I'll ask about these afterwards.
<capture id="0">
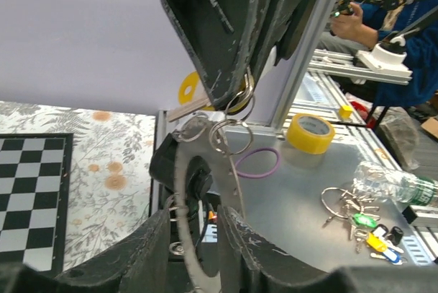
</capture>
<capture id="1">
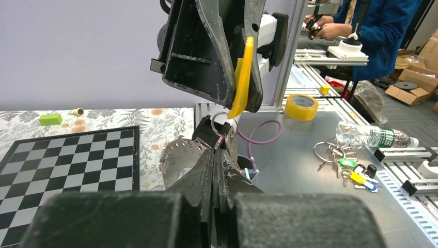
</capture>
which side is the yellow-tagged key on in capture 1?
Right.
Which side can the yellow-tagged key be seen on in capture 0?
Right.
